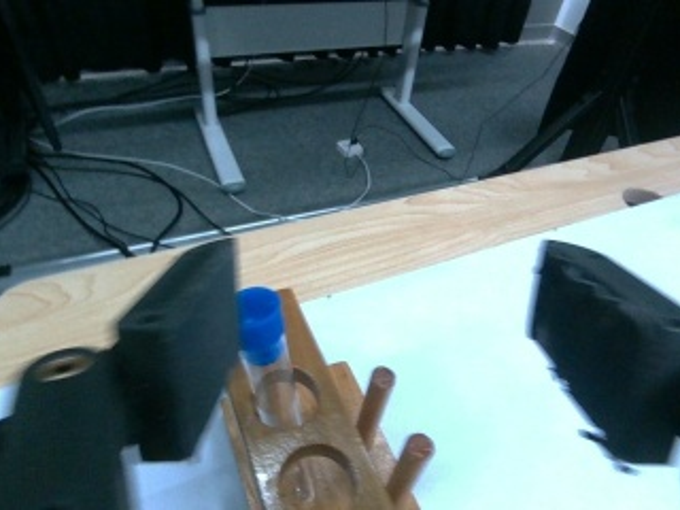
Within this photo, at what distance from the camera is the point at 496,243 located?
0.383 m

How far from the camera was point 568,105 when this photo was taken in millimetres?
1450

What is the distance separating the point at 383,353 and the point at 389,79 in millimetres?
1951

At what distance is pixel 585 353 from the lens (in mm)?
78

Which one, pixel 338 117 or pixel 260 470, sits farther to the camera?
pixel 338 117

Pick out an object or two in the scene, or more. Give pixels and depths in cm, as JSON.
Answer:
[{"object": "blue-capped tube", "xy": [262, 330], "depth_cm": 13.1}]

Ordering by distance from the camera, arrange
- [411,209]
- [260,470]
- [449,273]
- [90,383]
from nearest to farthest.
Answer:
1. [90,383]
2. [260,470]
3. [449,273]
4. [411,209]

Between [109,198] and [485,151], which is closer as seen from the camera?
[109,198]

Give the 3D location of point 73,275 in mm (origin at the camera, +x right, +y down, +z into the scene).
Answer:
(-185, 14, 320)

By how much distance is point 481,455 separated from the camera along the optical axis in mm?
233

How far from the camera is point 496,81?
6.959 feet

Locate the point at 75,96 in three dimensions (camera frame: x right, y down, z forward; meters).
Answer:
(-0.973, -0.583, 1.697)

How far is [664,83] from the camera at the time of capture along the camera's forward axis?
4.152 feet

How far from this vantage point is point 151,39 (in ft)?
5.849

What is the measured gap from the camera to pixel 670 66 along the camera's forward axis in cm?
123.5

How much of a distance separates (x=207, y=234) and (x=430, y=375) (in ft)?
3.479

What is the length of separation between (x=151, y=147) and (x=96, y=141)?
183mm

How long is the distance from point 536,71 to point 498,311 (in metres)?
2.323
